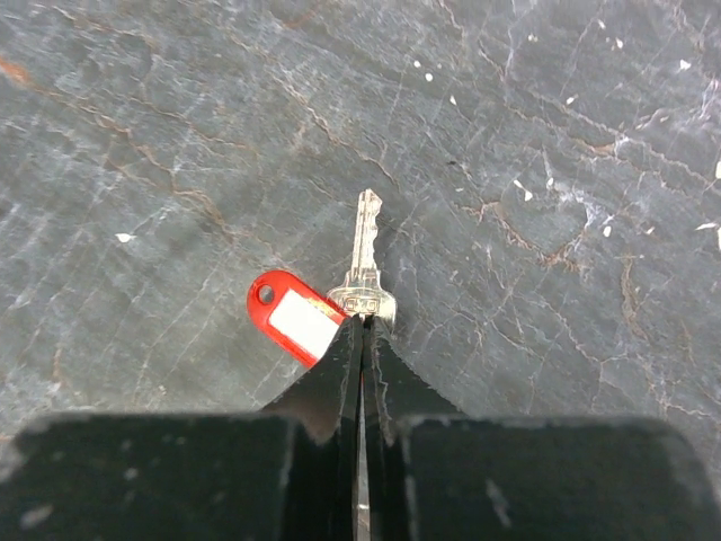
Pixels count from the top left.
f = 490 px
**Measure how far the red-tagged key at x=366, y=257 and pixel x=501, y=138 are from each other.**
About 0.073 m.

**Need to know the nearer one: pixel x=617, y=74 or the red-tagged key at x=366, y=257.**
The red-tagged key at x=366, y=257.

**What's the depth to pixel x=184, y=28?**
About 0.199 m.

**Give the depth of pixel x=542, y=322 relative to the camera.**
About 0.171 m.

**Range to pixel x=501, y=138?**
About 0.185 m.

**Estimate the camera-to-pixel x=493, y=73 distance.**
About 0.190 m.

